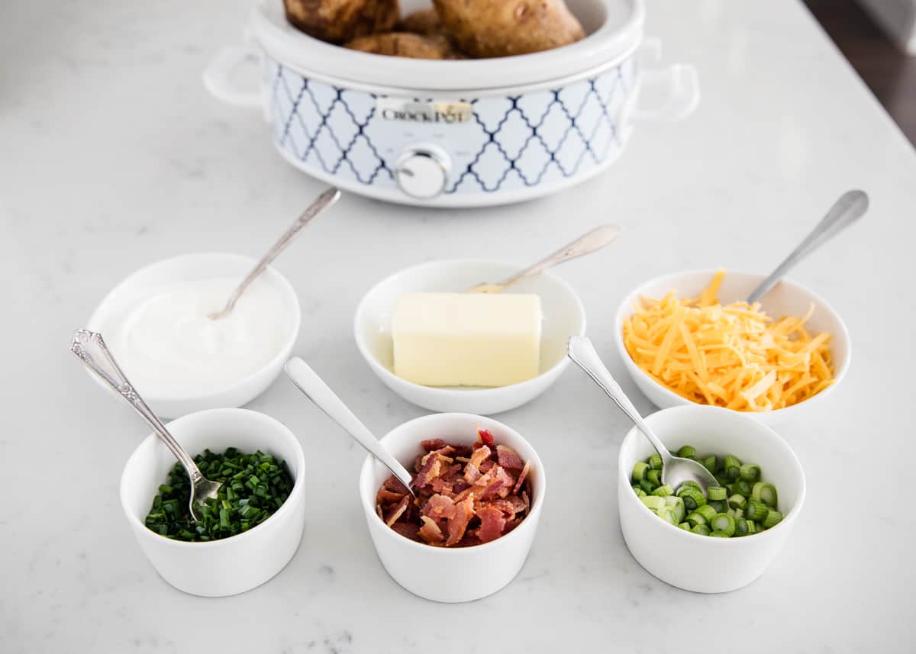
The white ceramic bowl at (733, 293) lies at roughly 76.1 cm from the camera.
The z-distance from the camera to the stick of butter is 70.0 cm.
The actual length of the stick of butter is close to 7.7 cm.
